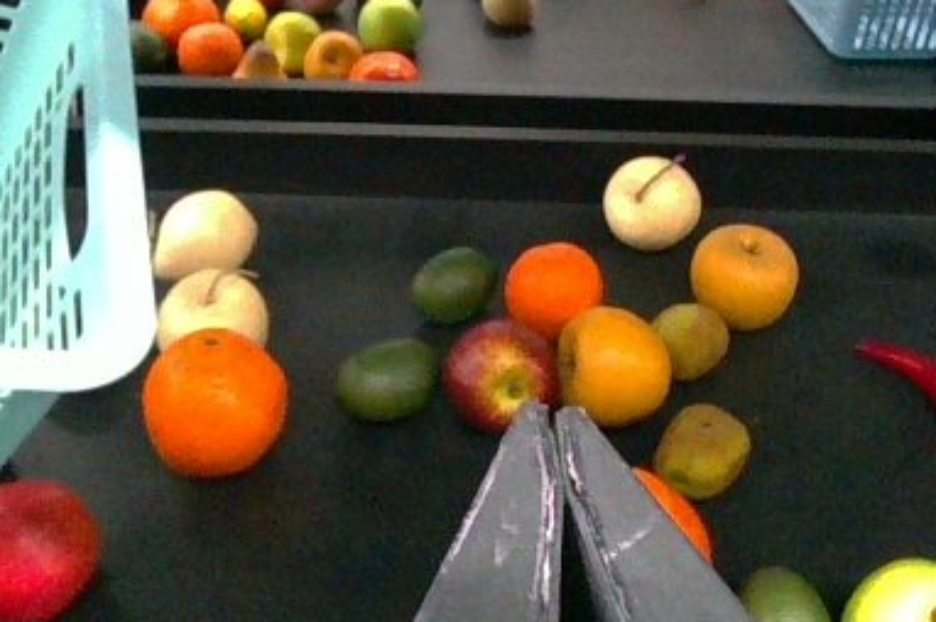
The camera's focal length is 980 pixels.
To slide the red fruit near (25, 542) toward the large orange near (214, 393), which way should I push it, left or right, from the camera's view?
A) right
B) left
=> A
Does a tool sliding straight from the large orange near (214, 393) to the red fruit near (25, 542) move toward the image's right edge?
A) no
B) yes
=> A
